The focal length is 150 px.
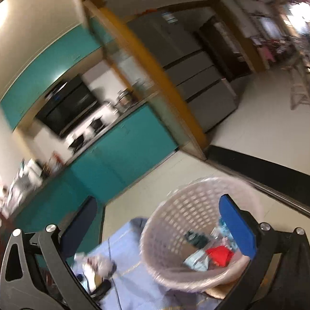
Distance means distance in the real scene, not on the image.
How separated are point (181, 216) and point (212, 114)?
165.7cm

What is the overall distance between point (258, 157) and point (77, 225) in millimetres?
1160

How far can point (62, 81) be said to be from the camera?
160.4cm

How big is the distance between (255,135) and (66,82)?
2.483 meters

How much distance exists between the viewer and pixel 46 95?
5.213ft

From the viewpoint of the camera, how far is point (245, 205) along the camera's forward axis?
0.821 feet

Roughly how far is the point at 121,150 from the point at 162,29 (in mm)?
1670

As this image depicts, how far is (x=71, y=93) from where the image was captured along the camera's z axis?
1.674 meters

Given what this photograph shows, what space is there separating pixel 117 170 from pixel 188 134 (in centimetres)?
101.2

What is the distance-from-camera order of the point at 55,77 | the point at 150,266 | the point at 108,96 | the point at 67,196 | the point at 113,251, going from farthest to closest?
the point at 108,96
the point at 55,77
the point at 67,196
the point at 113,251
the point at 150,266

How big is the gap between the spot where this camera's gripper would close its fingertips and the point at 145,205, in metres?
1.322

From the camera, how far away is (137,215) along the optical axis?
1.294 metres

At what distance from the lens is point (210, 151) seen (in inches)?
54.95

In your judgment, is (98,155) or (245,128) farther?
(98,155)

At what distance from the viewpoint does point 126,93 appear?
1.956 m

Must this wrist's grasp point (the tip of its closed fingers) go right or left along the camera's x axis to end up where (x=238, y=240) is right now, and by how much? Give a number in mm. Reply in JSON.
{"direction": "right", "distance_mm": 50}

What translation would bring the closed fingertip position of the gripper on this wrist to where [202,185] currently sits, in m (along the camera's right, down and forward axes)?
(0.123, 0.047, 0.247)

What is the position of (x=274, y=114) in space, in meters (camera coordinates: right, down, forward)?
(1.243, -0.429, 1.120)

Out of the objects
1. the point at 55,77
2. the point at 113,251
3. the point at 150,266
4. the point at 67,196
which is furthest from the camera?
the point at 55,77

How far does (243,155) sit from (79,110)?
214.7 centimetres

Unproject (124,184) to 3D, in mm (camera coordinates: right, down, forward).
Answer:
(-402, 385, 1872)

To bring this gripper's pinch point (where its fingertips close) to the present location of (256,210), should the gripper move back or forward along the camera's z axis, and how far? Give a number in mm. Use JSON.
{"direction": "forward", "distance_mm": 69}

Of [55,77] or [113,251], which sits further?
[55,77]

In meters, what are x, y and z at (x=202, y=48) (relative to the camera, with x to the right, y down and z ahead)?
(0.625, -1.441, 1.524)

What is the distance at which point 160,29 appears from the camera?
136.2 cm

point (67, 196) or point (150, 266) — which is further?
point (67, 196)

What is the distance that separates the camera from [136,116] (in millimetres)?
1727
